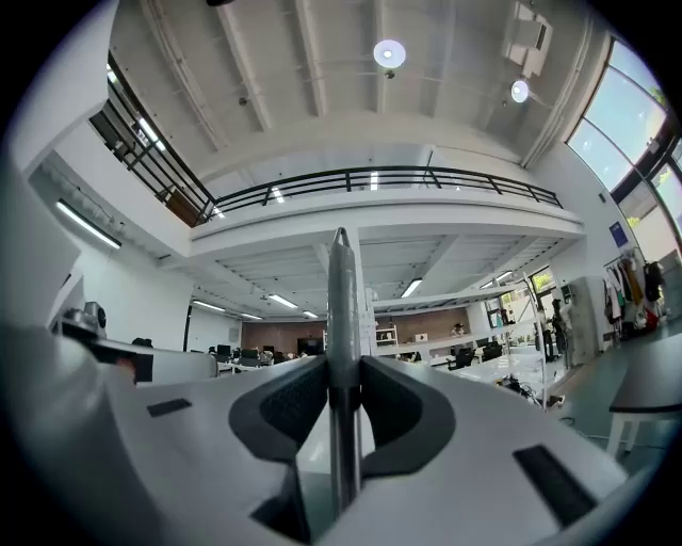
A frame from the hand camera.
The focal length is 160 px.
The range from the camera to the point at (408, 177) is 226.3 cm.
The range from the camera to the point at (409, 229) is 168.9 cm.
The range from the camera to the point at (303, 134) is 278.4 cm.
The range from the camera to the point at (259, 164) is 389.0 cm.
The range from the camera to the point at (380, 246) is 246.2 cm.
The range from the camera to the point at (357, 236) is 158.7 cm.
